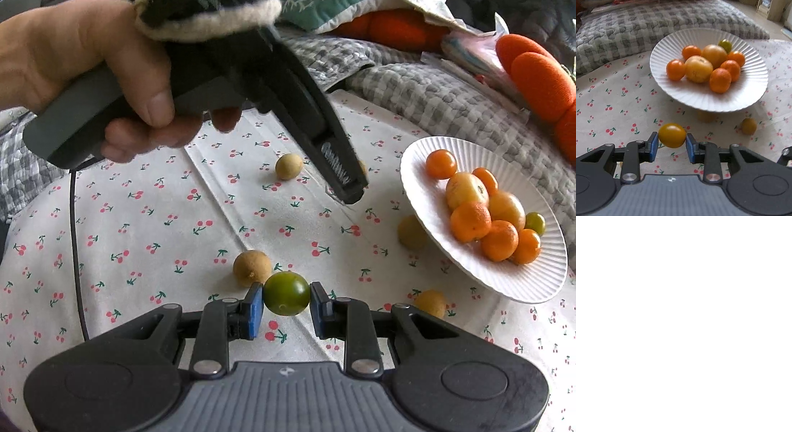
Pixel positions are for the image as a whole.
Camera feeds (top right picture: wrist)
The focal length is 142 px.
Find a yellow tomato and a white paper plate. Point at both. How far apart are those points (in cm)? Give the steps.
Yellow tomato: pixel (672, 135), depth ≈ 14.5 cm
White paper plate: pixel (751, 91), depth ≈ 19.6 cm
Gap across the image ≈ 13.5 cm
Depth gap = 19.6 - 14.5 = 5.1 cm
Total distance = √(gap across the image² + depth gap²) = √(13.5² + 5.1²) = 14.4 cm
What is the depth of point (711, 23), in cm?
30.1
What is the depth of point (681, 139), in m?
0.146
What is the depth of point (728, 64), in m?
0.213
